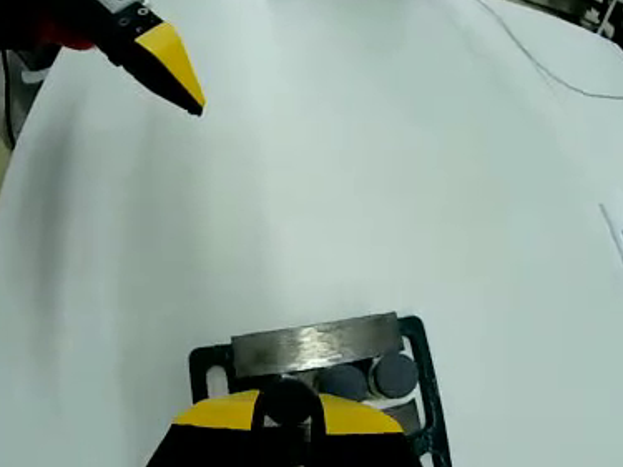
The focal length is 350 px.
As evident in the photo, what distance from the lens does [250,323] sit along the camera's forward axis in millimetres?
198

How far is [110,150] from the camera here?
9.71 inches

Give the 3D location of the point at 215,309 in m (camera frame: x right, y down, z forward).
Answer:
(-0.056, 0.046, 0.200)

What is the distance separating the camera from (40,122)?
0.258 m

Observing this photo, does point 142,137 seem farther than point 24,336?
Yes

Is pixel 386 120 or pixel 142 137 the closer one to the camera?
pixel 142 137

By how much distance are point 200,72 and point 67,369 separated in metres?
0.276

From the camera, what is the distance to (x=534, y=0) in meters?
2.201

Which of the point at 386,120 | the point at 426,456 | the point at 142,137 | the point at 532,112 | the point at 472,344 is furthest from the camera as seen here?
the point at 532,112

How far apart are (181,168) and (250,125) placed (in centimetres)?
6.5

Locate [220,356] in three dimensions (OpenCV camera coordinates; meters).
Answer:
(-0.049, 0.068, 0.182)

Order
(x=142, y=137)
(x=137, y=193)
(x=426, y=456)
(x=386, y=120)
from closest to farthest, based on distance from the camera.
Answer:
(x=426, y=456), (x=137, y=193), (x=142, y=137), (x=386, y=120)

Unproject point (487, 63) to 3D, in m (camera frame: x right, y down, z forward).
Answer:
(0.219, -0.202, 0.355)

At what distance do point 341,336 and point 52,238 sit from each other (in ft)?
0.695

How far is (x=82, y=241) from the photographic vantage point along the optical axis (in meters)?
0.208

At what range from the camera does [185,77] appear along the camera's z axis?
0.137 meters

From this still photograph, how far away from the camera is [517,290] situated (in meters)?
0.223

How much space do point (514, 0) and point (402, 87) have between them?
3.145 meters

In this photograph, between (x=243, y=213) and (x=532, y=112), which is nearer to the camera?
(x=243, y=213)

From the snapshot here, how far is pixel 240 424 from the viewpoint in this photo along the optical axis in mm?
79

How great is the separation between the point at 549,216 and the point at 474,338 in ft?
0.458

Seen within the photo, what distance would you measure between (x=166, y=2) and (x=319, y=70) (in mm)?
261

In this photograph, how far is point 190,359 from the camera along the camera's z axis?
0.589 ft
